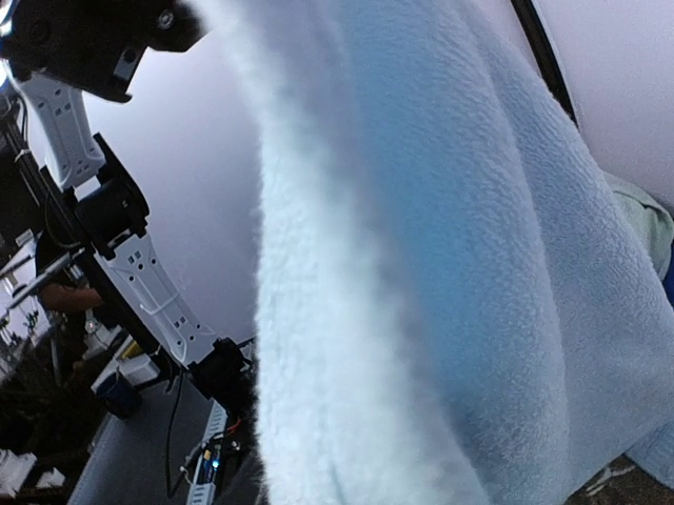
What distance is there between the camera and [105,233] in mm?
349

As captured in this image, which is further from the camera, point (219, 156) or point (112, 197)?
point (219, 156)

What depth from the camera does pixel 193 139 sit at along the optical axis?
60.9cm

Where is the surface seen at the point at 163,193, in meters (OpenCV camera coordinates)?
(-0.321, -0.118, 0.653)

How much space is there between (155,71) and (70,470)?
2.880ft

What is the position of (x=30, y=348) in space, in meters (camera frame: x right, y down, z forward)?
(-2.646, 0.851, 2.379)

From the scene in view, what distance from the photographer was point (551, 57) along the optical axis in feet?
1.718

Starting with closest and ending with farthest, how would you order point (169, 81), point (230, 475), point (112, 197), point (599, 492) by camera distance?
1. point (599, 492)
2. point (112, 197)
3. point (230, 475)
4. point (169, 81)

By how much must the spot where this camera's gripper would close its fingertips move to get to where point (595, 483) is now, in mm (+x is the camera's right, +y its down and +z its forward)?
(231, 147, 113)

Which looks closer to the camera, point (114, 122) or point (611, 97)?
point (611, 97)

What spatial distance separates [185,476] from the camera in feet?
1.490

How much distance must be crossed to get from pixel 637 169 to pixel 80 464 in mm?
1271

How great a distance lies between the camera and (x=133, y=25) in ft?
0.315

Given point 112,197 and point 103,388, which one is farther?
point 103,388

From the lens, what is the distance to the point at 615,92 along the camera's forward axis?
1.373 ft

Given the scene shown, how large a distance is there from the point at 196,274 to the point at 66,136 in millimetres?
476

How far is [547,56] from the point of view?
1.732 feet

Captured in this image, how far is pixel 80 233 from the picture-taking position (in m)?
0.340

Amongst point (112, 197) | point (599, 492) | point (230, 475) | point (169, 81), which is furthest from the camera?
point (169, 81)

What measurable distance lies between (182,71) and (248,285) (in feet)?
1.439

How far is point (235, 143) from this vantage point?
24.02 inches

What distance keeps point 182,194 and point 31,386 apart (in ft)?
9.553

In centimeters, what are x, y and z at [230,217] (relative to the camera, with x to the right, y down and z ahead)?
(-18.4, -6.8, 66.6)

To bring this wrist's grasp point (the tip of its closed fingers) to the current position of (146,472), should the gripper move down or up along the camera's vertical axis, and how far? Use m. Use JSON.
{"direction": "down", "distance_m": 0.332}

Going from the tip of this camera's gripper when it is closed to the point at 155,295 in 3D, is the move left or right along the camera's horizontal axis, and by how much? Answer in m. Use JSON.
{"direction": "left", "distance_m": 0.210}

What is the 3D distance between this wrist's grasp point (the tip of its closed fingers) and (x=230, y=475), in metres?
0.440

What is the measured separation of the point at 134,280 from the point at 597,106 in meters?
0.774
